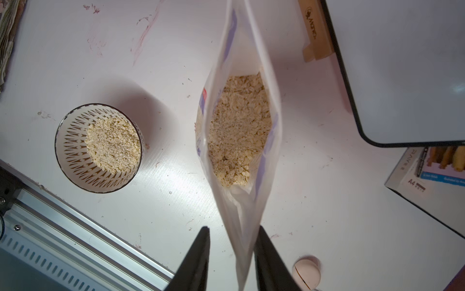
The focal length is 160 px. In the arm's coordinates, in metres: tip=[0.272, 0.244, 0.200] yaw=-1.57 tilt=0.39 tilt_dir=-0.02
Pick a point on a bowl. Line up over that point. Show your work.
Bowl: at (73, 156)
Going straight down, the gripper lands at: (230, 236)
Offset right in the image ≈ -0.224 m
Offset up in the image ≈ 0.019 m
Image right, in the arm's axes = (cos(yaw), sin(yaw)) = (cos(-1.57), sin(-1.57)) = (0.001, -1.000)
Image up, in the arm's axes = (-sin(yaw), cos(yaw)) = (1.000, 0.001)
Move = offset right · image right + offset up · image up = -0.224 · (0.001, -1.000) + 0.019 · (1.000, 0.001) = (0.019, 0.224) m
Target = tip + move = (0.272, 0.244) + (0.019, 0.224) = (0.291, 0.468) m
Length of the move = √(0.019² + 0.224²) = 0.225 m
Lined up before the move (within 0.02 m)? 0.225 ≥ 0.02, so no
